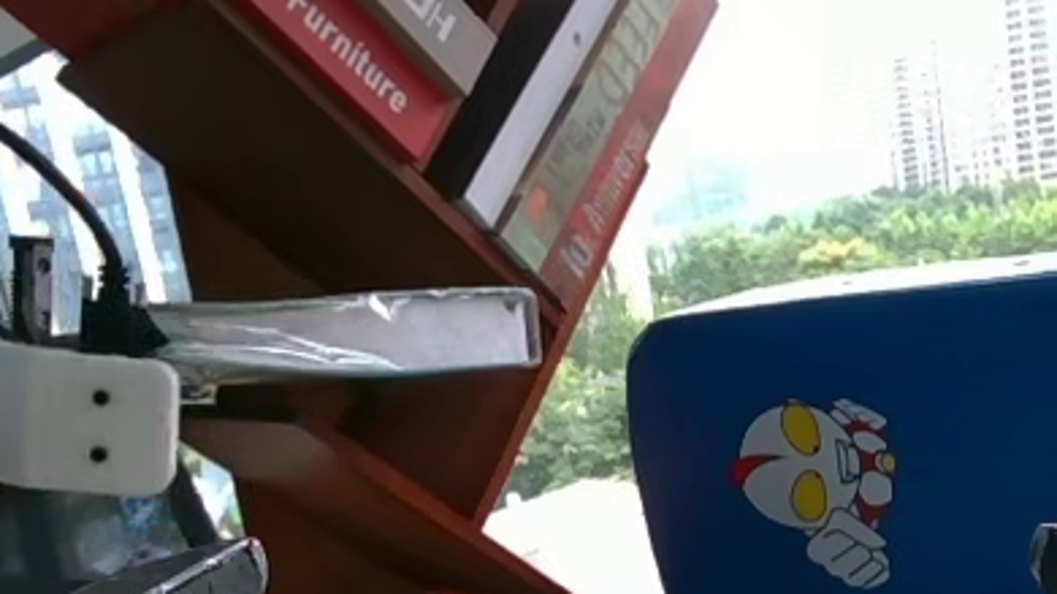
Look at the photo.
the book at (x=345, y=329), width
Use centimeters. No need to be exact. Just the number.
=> 3
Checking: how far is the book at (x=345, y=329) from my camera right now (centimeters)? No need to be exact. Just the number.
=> 40
